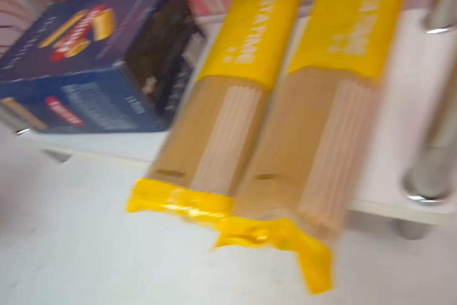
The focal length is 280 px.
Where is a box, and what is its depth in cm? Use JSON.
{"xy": [96, 71], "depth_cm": 23.2}
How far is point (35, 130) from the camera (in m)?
0.337
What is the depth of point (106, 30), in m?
0.258
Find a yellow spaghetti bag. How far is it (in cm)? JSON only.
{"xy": [300, 179], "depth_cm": 17.7}
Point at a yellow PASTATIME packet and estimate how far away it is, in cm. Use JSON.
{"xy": [247, 52], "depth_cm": 26.5}
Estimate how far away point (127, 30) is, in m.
0.247
